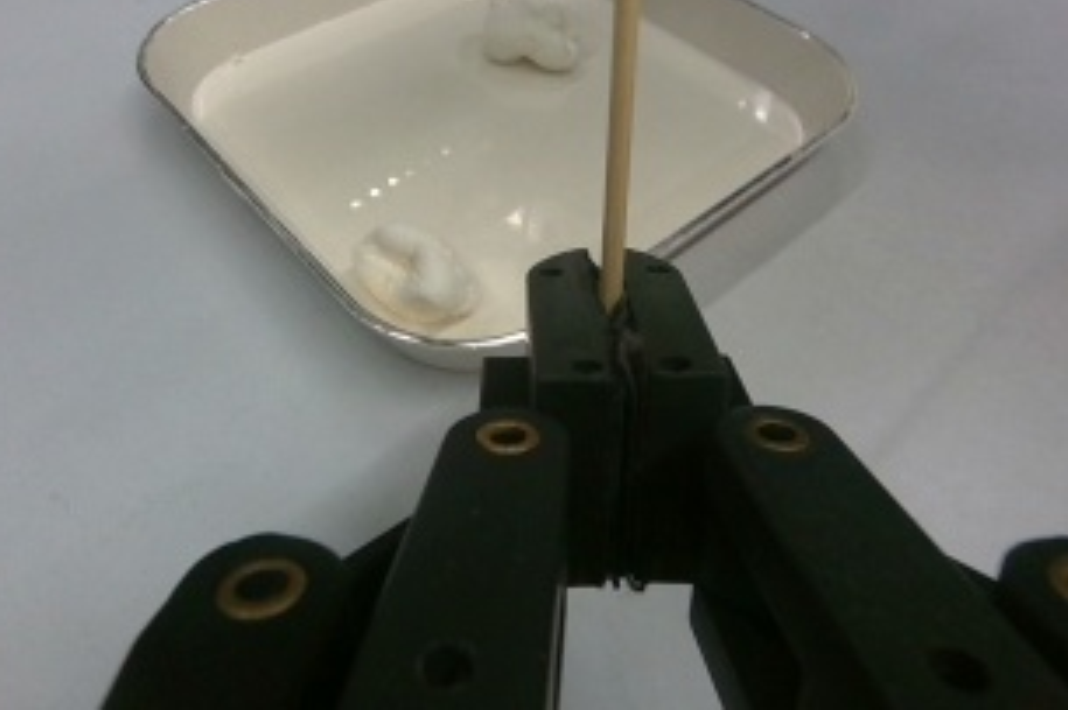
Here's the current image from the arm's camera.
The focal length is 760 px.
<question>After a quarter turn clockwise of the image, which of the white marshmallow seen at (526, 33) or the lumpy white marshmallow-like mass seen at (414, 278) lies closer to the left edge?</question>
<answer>the lumpy white marshmallow-like mass</answer>
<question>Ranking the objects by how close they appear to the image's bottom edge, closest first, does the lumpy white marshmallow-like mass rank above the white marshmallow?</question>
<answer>yes</answer>
